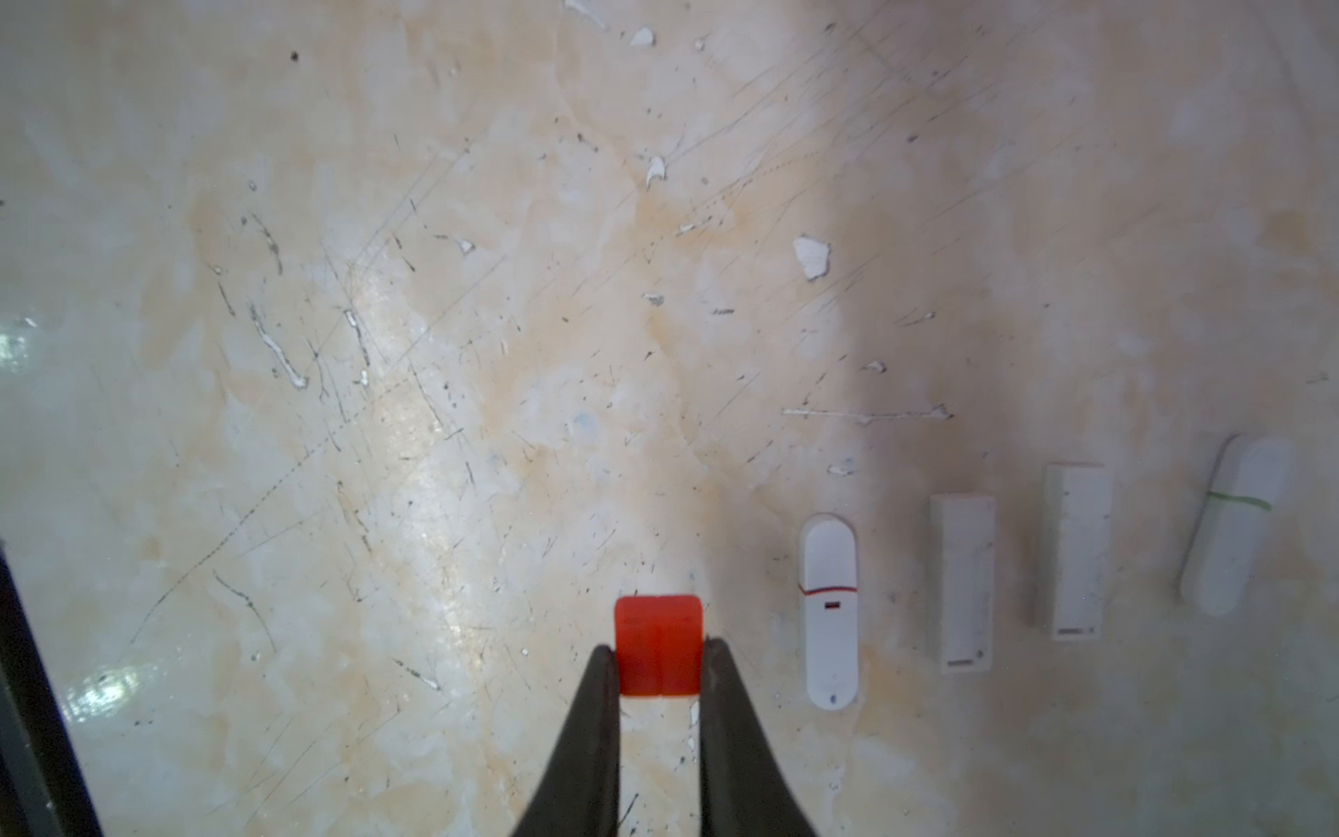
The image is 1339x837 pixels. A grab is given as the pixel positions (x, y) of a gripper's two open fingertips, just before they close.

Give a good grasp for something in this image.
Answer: [[1012, 550], [1120, 545]]

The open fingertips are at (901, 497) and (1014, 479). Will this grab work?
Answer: No

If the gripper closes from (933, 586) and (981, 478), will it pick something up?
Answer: No

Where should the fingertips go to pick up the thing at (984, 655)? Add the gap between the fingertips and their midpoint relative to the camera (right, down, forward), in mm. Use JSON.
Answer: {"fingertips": [[901, 586], [1012, 576]], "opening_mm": 40, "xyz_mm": [105, 57, 161]}

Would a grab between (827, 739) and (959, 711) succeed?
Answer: No

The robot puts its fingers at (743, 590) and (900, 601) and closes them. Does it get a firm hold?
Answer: Yes

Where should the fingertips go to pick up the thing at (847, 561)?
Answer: [[766, 614], [880, 605]]

